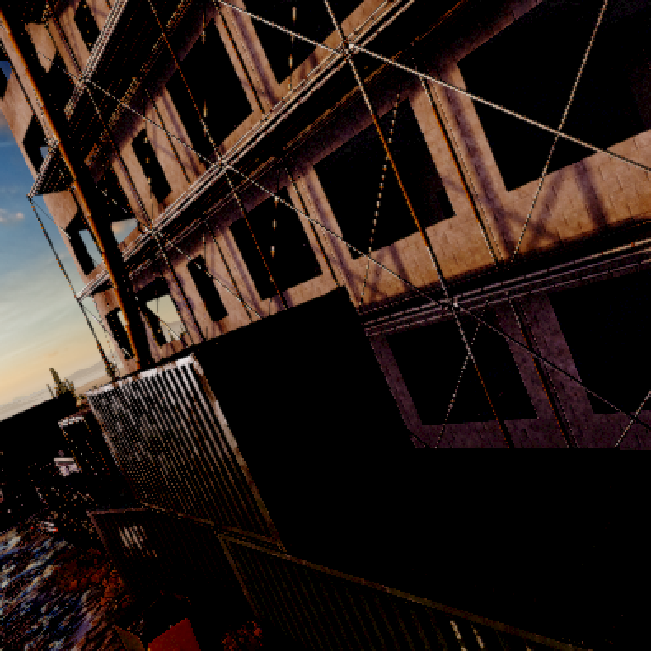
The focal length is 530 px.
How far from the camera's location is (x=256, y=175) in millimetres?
12787

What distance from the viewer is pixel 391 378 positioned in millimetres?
11972

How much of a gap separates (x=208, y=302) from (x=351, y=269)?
7.03 meters

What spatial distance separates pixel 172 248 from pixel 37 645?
1119 cm

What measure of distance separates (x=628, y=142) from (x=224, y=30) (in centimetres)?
897

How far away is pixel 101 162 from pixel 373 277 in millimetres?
12198

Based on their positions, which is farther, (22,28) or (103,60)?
(22,28)

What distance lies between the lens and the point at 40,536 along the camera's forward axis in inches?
958

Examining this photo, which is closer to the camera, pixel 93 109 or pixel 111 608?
pixel 111 608

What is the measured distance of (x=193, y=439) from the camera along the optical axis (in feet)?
24.3

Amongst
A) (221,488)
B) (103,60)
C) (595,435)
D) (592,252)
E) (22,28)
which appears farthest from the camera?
(22,28)

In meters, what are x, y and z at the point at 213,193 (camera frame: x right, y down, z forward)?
(-2.65, -3.18, 12.83)

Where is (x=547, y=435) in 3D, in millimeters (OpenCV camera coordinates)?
(4118, 2027, 9475)

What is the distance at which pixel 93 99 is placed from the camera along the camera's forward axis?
44.2 feet

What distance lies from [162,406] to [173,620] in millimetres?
5008

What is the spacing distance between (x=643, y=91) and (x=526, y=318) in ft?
41.1

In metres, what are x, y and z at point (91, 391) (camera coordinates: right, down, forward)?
(-4.49, 1.26, 10.65)

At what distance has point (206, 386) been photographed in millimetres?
6327

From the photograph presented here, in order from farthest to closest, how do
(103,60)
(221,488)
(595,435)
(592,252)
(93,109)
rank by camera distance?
(93,109) > (103,60) > (595,435) > (221,488) > (592,252)

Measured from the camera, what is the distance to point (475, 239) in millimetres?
9065

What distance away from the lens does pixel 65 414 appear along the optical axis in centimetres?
4702

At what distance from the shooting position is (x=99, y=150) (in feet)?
58.4
